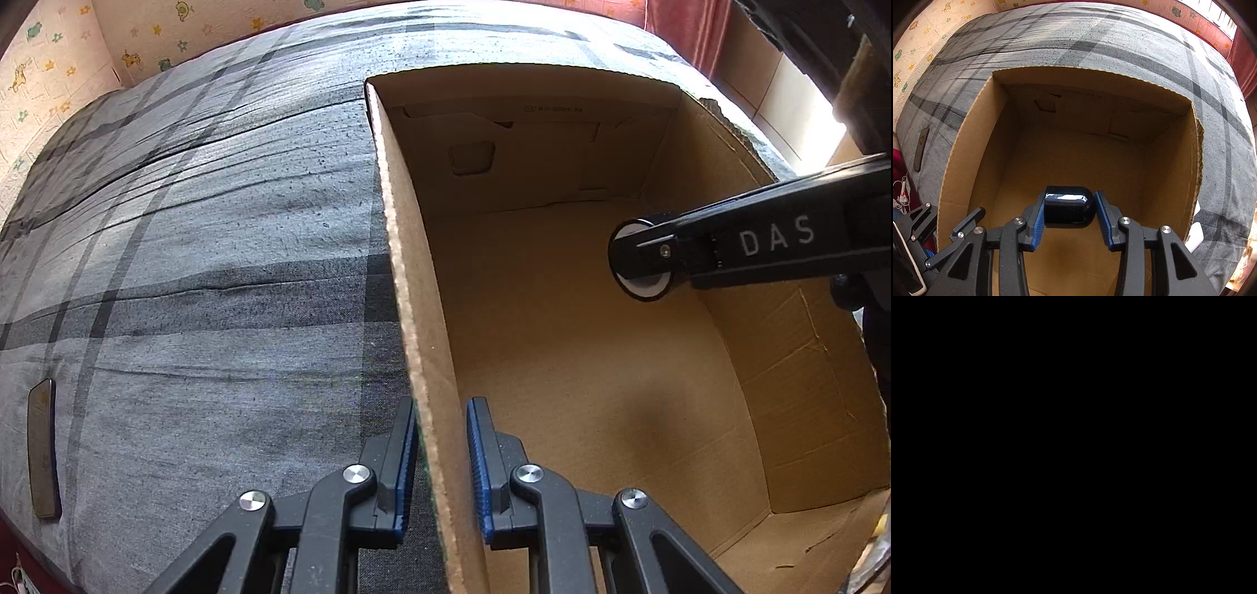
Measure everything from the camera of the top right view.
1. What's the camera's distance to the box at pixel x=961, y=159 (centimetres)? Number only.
11.1
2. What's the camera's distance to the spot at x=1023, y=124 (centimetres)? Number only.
21.9
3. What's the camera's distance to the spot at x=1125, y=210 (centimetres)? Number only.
17.1
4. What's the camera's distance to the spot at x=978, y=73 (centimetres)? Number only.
30.3
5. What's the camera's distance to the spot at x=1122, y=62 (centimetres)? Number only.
24.2
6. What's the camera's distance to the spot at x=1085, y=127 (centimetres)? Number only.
19.2
